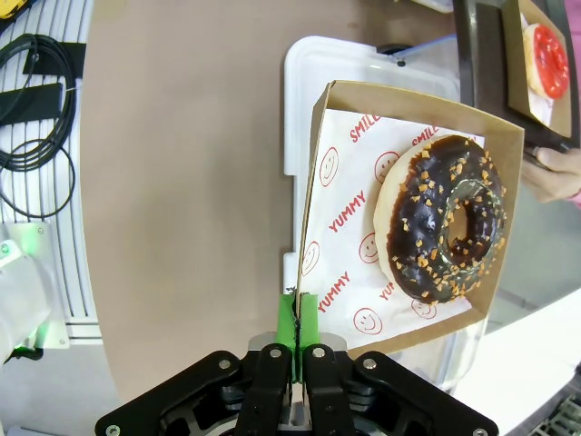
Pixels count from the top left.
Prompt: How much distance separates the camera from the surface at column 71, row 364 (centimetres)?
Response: About 116.5 cm.

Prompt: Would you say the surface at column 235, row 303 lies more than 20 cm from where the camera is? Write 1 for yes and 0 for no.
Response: 1

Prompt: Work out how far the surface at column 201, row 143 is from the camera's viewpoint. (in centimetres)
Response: About 37.8 cm.

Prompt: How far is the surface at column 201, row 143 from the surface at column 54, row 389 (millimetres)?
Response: About 1569 mm.

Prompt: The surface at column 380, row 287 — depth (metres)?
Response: About 0.174 m.

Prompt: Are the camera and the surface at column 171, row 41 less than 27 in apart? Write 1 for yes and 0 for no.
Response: 1

